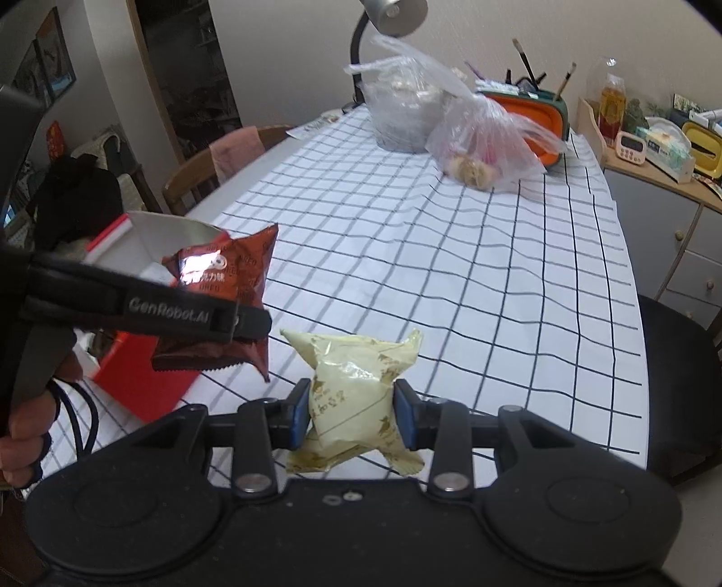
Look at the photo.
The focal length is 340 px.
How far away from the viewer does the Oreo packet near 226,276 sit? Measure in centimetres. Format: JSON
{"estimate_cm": 19}
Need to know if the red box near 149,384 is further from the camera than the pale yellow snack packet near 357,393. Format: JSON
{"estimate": true}
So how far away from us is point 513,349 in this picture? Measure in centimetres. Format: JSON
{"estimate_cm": 31}
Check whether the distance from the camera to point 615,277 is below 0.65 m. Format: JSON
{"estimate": true}
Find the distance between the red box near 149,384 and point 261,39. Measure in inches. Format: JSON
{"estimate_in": 48}
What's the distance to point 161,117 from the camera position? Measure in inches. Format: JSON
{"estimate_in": 68}
